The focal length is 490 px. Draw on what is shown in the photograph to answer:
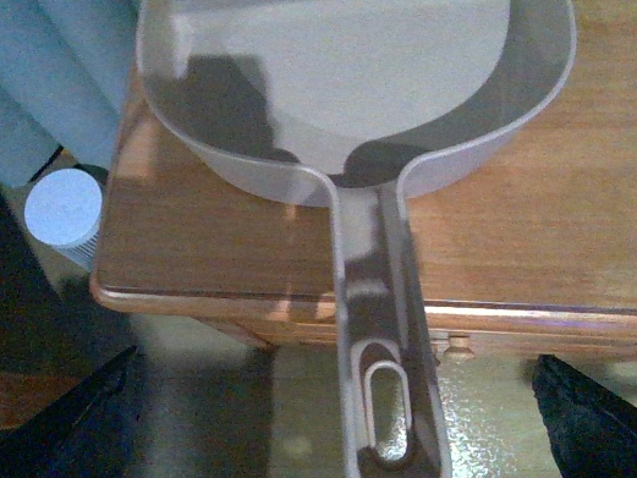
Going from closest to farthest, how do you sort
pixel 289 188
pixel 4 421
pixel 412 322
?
1. pixel 412 322
2. pixel 289 188
3. pixel 4 421

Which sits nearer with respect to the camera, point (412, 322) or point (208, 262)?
point (412, 322)

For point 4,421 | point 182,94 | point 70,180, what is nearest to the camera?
point 182,94

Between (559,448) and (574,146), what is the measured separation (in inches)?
8.81

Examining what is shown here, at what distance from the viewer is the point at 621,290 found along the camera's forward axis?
0.811 ft

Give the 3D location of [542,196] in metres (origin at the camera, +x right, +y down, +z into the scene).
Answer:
(0.119, -0.023, 0.266)

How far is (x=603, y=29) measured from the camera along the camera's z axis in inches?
11.82

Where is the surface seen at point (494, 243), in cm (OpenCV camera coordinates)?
(9.1, 0.3, 25.8)

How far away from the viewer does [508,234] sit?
0.260 m

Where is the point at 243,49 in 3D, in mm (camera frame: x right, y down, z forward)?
(-47, -119, 310)

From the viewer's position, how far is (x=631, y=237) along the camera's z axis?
0.256 meters

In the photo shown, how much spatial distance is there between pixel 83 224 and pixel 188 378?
268mm

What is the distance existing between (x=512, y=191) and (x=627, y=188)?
5.9cm

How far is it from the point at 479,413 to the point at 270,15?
0.578 meters

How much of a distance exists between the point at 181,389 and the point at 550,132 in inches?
23.89

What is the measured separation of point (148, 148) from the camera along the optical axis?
0.289m

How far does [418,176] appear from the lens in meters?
0.215

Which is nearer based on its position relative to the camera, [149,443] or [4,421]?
[4,421]

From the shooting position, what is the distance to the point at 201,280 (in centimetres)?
25.8

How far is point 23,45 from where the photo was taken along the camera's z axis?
504 mm

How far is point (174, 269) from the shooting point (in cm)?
26.1

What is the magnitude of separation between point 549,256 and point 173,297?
198 mm
